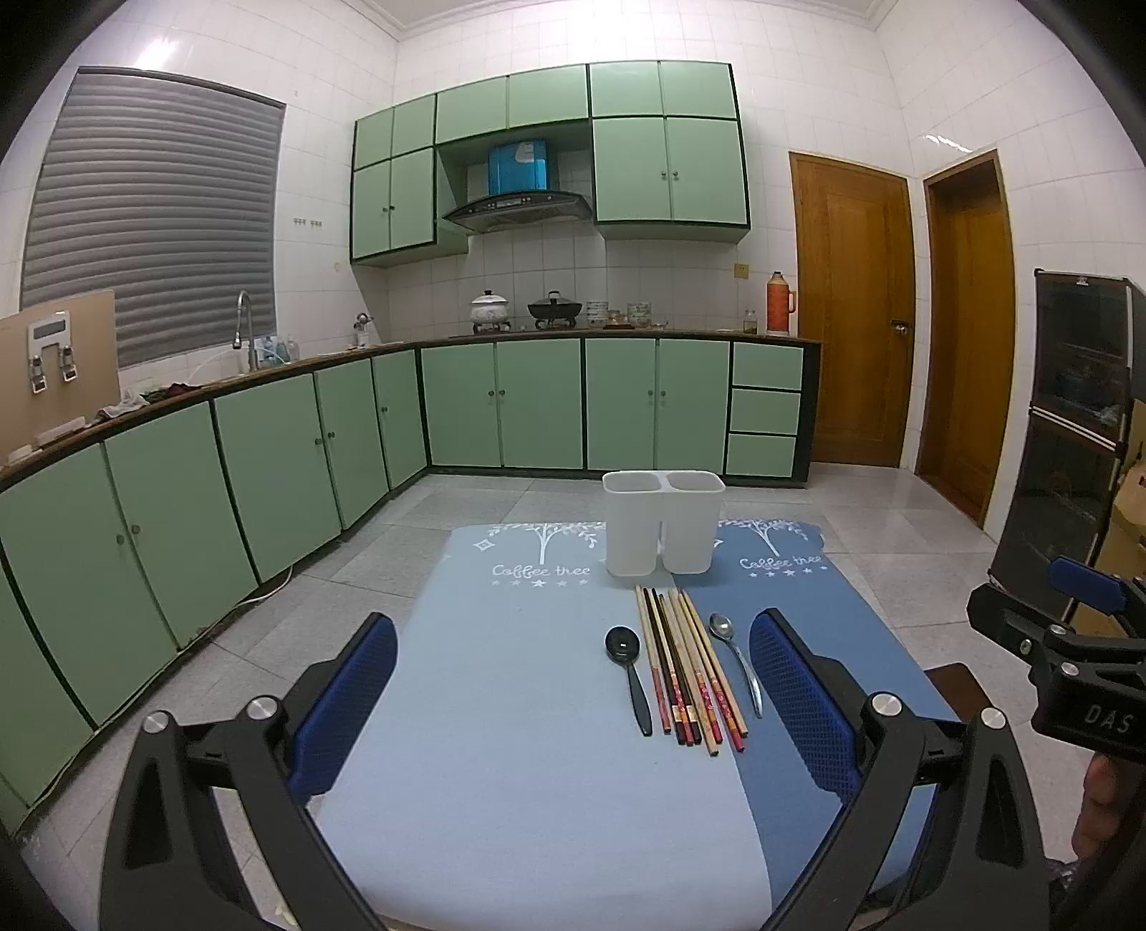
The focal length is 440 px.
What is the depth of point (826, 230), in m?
2.02
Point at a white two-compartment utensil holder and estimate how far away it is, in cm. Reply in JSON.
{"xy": [658, 508], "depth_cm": 52.9}
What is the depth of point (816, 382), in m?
1.90
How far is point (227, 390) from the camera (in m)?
1.09
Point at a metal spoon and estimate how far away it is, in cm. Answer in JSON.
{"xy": [722, 628], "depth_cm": 44.8}
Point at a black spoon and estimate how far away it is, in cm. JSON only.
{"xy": [622, 644], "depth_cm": 43.0}
